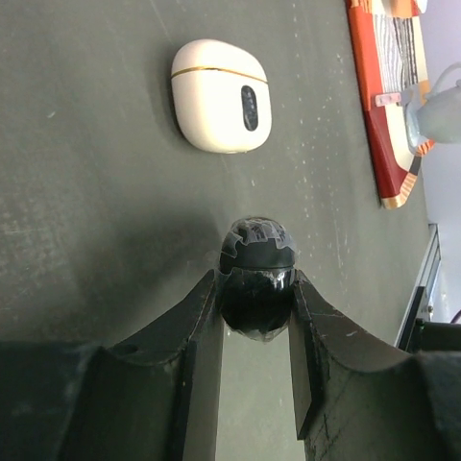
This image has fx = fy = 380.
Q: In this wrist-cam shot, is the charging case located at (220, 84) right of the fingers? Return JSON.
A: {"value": false}
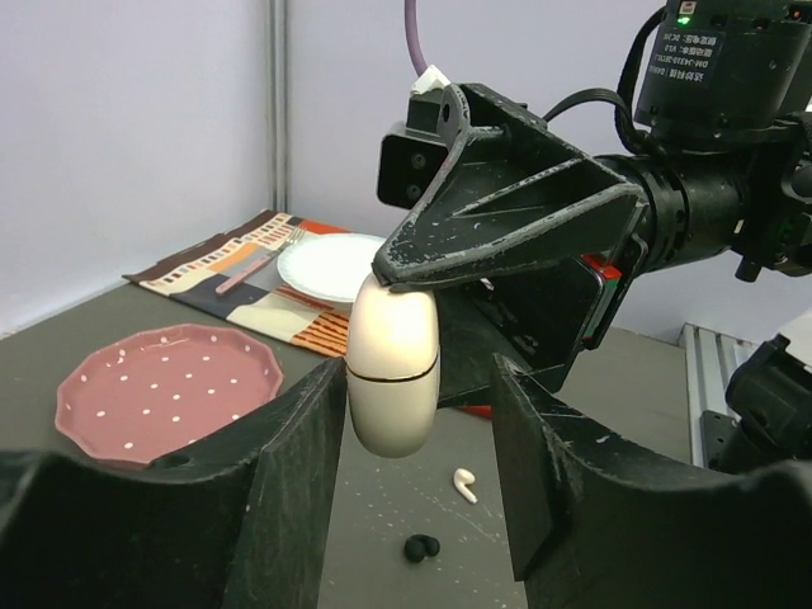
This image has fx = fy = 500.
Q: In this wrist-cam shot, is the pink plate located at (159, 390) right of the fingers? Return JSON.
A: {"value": false}
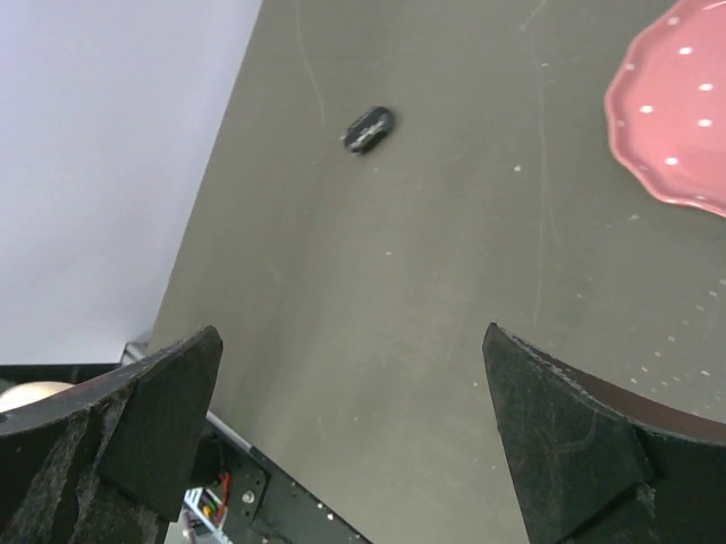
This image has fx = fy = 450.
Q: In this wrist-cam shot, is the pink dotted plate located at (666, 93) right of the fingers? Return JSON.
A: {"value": true}
